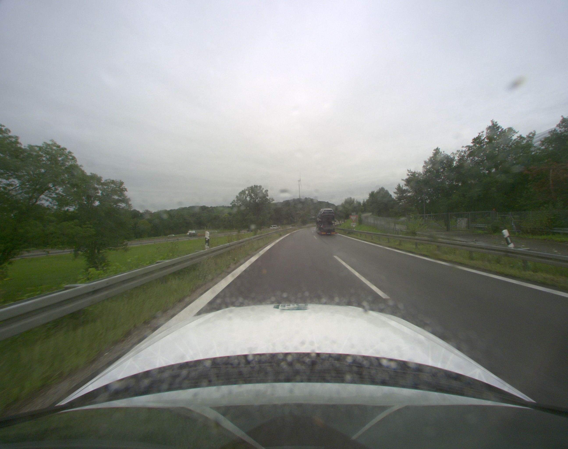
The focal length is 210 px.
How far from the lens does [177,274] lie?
19.5 feet

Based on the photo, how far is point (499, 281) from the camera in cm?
573

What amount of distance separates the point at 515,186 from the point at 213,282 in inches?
1499

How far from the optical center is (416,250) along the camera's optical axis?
1192cm

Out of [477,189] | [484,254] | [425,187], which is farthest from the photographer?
[425,187]

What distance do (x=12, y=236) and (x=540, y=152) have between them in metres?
57.5

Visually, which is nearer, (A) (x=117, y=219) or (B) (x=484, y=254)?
(B) (x=484, y=254)

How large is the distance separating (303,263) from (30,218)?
2680 cm

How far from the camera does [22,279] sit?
30.2 metres

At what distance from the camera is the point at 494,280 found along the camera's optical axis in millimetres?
5741

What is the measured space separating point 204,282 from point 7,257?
2504cm

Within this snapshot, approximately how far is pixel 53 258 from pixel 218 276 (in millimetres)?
70015

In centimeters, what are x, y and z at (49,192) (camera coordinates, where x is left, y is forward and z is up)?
(2434, 2168, 307)

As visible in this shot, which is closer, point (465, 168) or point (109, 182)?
point (109, 182)

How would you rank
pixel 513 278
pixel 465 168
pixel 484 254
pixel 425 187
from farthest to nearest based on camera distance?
pixel 425 187, pixel 465 168, pixel 484 254, pixel 513 278

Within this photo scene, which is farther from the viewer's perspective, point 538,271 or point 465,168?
point 465,168

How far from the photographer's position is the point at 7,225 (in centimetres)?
1915

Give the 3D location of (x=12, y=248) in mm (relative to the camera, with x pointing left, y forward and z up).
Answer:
(24124, 18582, -2218)

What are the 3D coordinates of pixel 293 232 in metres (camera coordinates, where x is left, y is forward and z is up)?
(-1.06, 41.43, -1.75)

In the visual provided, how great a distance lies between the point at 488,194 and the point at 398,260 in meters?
30.2

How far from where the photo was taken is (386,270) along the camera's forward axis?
7.01 m

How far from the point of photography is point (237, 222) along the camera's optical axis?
171 feet

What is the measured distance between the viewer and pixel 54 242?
1805cm
